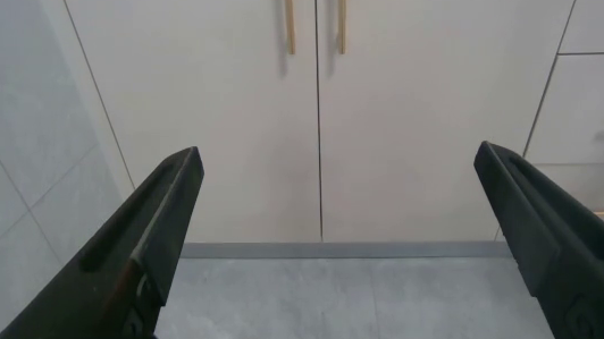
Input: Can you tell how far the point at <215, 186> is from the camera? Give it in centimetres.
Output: 79.2 centimetres.
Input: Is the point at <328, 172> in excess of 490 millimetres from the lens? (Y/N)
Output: Y.
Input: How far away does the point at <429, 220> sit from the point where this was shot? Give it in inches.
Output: 33.0 inches.
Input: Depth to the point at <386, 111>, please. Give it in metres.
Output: 0.683 metres.
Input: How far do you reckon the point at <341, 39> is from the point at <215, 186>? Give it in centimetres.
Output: 40.2 centimetres.
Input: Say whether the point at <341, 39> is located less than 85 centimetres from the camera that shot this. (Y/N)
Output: Y.
